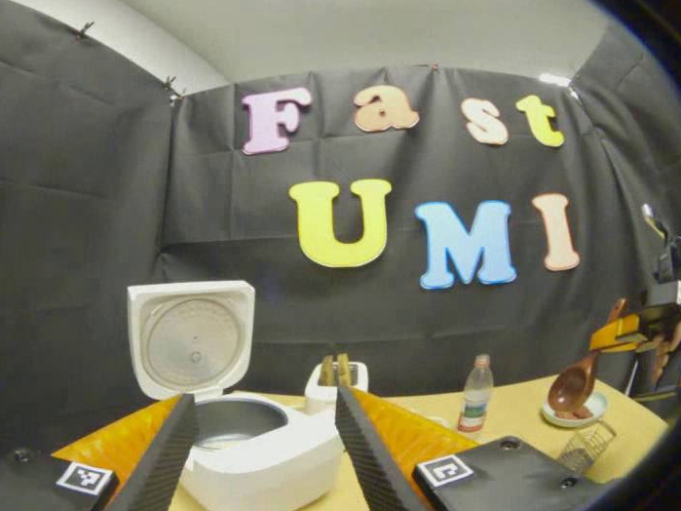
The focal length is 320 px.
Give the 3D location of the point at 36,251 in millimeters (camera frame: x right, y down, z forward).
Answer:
(-836, -19, 561)

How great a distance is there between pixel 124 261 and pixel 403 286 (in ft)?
3.238

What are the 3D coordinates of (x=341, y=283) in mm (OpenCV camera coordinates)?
(5, 104, 1038)

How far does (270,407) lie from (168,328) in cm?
27.3

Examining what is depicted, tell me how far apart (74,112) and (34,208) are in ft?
1.435

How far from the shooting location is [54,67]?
516 millimetres

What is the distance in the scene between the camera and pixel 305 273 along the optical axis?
1.051 m

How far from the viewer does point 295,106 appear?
3.830 feet

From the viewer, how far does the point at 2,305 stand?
429 millimetres

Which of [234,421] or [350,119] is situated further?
[350,119]

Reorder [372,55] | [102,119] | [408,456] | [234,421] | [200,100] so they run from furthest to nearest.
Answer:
1. [372,55]
2. [200,100]
3. [102,119]
4. [234,421]
5. [408,456]

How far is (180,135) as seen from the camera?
1.223 meters

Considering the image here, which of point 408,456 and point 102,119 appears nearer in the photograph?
point 408,456

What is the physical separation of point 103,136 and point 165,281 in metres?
0.717

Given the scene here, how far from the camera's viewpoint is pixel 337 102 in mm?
1153

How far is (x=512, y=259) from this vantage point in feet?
3.127

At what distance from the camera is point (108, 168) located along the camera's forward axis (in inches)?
33.73
